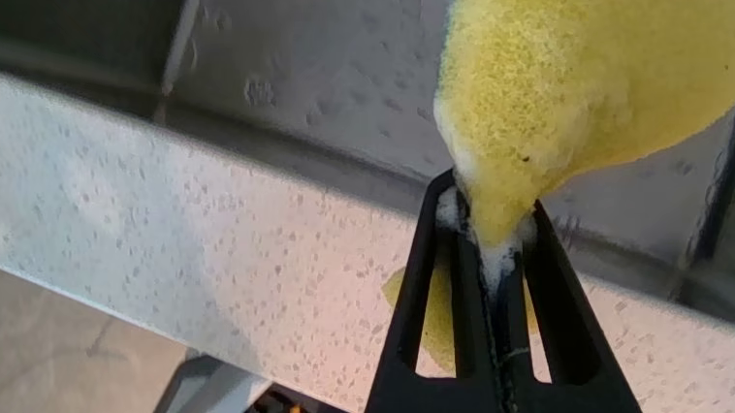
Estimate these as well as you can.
From the look of it, the yellow sponge at <593, 31> is 3.6 inches from the camera.
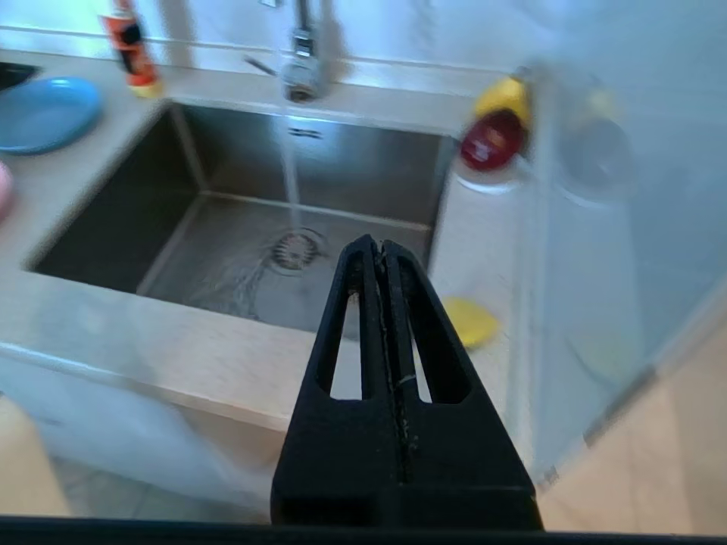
From the look of it, the sponge at <470, 322> is 21.5 inches from the camera.
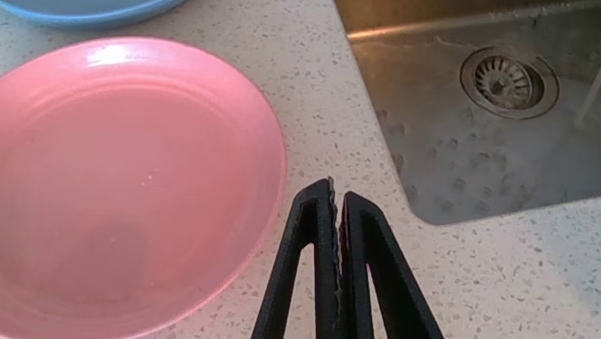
From the look of it, the surface at <430, 18> is 29.1 inches from the camera.
